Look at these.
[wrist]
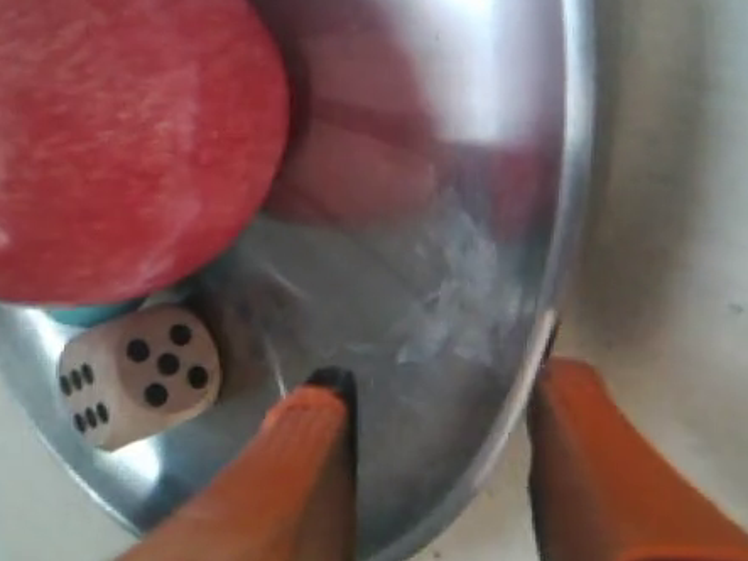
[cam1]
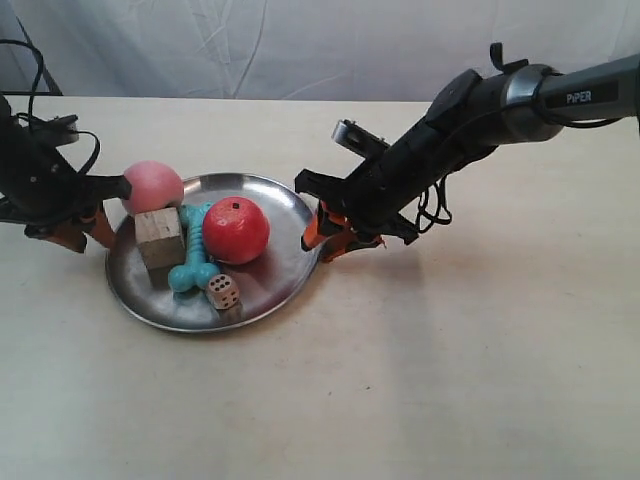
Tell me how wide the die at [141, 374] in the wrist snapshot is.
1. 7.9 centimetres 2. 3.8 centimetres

2

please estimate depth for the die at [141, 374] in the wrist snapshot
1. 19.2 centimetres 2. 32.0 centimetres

1

